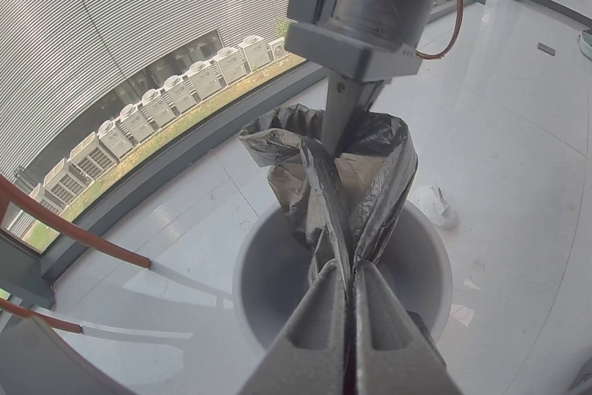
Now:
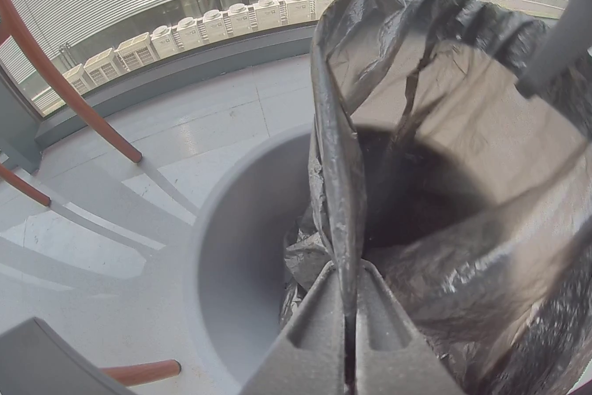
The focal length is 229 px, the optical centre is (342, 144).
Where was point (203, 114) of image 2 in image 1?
[187, 206]
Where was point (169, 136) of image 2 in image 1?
[166, 235]
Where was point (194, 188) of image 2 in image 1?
[206, 271]
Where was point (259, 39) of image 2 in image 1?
[210, 124]
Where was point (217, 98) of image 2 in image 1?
[194, 188]
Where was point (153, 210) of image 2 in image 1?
[180, 301]
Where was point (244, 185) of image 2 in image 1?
[253, 256]
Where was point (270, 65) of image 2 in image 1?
[227, 143]
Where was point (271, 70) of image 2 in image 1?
[230, 147]
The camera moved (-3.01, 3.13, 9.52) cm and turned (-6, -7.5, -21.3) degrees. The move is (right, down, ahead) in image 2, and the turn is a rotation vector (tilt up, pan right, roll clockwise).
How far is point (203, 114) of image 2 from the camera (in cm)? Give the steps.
Same point in image 1: (187, 206)
Lens distortion: too large to triangulate
Depth by eye ≈ 49.0 cm
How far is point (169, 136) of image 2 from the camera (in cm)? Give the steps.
Same point in image 1: (166, 235)
Lens distortion: too large to triangulate
Depth by eye ≈ 45.0 cm
